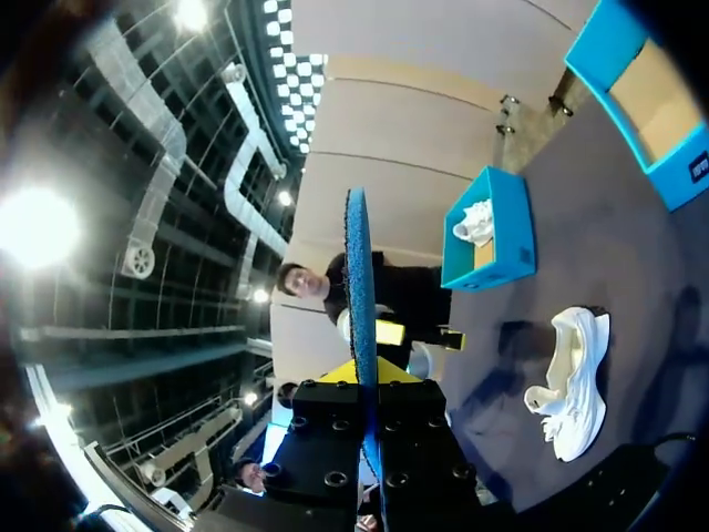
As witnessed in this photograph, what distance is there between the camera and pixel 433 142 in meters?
1.896

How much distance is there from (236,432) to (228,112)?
783.9 centimetres

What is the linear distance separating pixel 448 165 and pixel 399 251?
3.133ft

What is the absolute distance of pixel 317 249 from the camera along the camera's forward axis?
198.9 centimetres

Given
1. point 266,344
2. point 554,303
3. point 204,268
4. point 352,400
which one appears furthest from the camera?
point 266,344

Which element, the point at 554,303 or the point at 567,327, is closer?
the point at 567,327

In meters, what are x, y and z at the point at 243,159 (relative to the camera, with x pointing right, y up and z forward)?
(-2.792, 2.490, 4.135)

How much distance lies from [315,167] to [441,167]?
1.175 m

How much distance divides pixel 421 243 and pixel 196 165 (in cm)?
419.6

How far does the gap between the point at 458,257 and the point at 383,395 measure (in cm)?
86.8

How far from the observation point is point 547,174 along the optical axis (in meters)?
0.449

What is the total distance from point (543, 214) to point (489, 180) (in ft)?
0.583

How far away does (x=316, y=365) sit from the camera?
1852mm

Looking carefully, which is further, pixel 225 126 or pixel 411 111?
pixel 225 126

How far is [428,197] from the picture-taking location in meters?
2.005

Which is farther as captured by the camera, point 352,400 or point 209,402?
point 209,402

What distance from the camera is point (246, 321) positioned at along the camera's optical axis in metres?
5.837

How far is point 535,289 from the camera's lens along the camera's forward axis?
490mm

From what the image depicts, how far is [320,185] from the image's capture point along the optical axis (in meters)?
1.980

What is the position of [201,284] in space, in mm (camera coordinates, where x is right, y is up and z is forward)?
(-3666, -255, 4089)

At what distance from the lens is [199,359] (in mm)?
3785

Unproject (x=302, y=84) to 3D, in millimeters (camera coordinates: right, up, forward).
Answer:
(-1468, 4086, 3706)

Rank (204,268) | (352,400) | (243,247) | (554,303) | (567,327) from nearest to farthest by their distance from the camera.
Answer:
(352,400)
(567,327)
(554,303)
(204,268)
(243,247)
